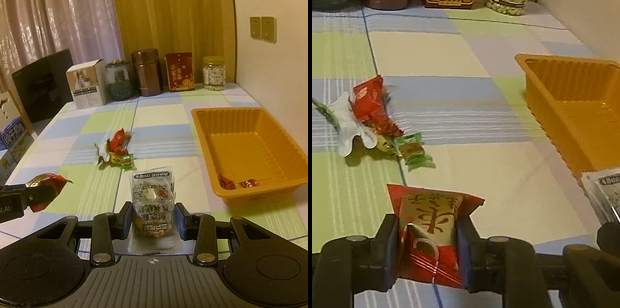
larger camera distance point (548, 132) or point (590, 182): Point (548, 132).
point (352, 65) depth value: 50.9 centimetres.
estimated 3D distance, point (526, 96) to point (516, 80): 6.7 centimetres.
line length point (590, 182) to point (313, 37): 51.1 centimetres.
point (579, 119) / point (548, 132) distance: 8.6 centimetres.
